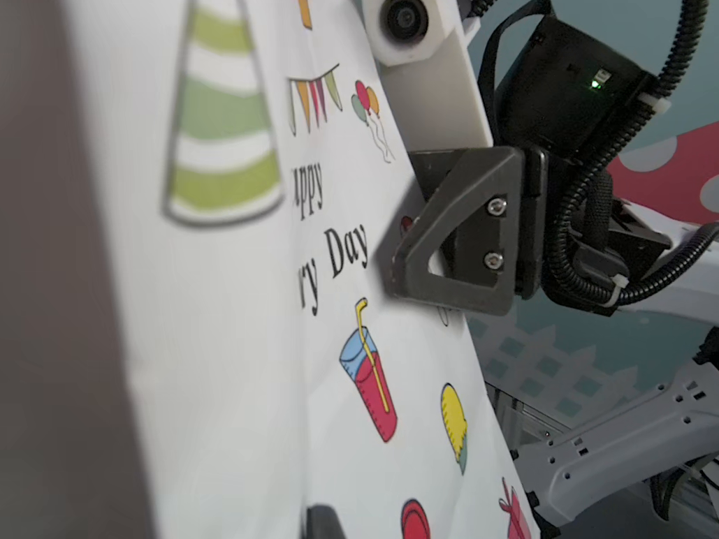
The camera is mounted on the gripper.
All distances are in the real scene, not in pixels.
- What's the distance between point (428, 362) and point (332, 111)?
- approx. 90 mm
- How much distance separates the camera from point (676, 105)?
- approx. 627 mm
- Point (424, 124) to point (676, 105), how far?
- approx. 533 mm
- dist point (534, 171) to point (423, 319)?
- approx. 82 mm
